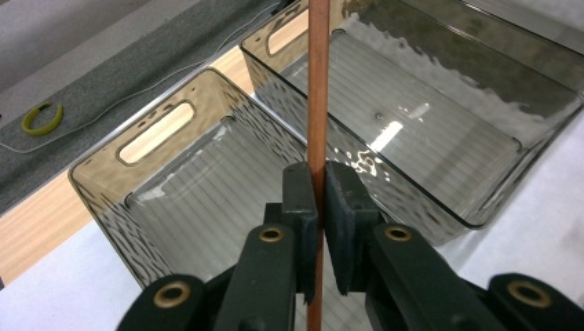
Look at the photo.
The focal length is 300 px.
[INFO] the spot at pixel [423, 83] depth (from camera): 0.34 m
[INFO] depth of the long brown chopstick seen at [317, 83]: 0.09 m
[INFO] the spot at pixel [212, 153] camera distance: 0.32 m
